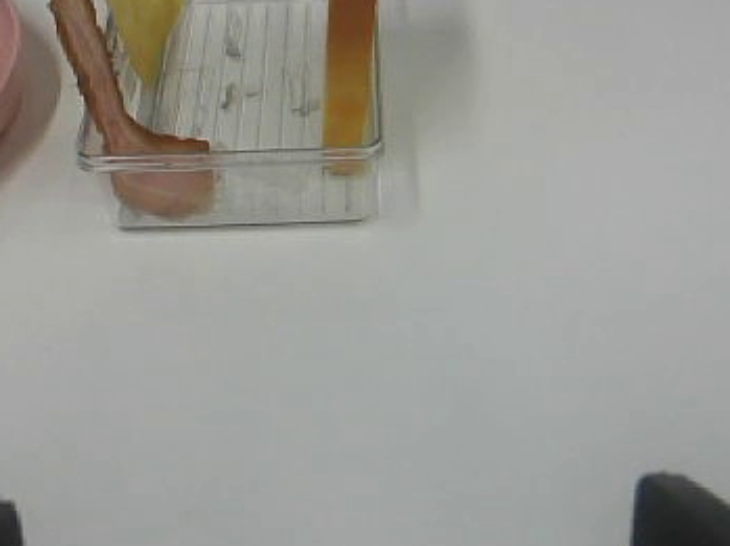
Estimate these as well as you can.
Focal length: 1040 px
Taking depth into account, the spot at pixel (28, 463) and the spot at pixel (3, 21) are 260 mm apart.
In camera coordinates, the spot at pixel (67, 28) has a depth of 442 mm.
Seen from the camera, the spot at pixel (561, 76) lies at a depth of 538 mm.
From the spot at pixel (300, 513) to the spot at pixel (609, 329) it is 149 mm.
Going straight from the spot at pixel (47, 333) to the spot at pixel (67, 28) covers 130 mm.
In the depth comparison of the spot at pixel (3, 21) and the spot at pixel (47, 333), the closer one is the spot at pixel (47, 333).
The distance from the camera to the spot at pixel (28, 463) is 399 mm.
